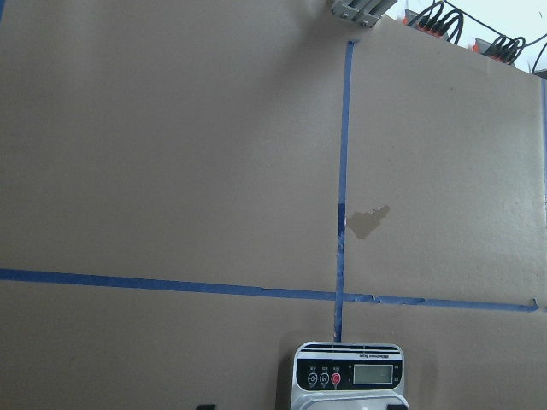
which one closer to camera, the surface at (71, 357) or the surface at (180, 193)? The surface at (71, 357).
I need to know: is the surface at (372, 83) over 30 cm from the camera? Yes.
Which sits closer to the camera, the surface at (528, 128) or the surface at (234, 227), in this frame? The surface at (234, 227).
